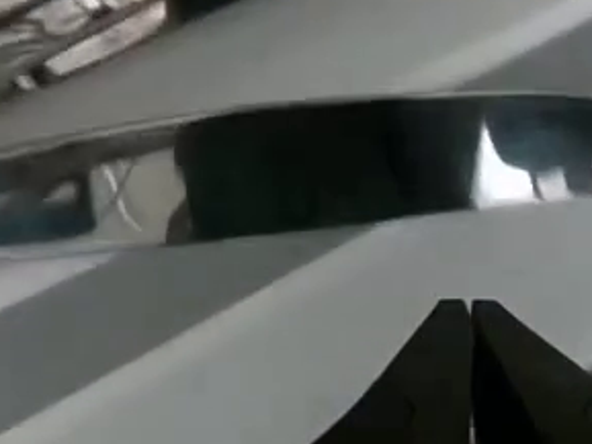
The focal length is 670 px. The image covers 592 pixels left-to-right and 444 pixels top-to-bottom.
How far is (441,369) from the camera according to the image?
77 millimetres

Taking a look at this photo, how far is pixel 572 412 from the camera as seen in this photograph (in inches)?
2.56

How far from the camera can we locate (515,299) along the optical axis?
0.514 ft

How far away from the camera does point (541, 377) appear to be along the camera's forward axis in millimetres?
74

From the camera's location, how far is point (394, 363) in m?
0.080

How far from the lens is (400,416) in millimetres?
66

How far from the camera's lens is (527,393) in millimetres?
71
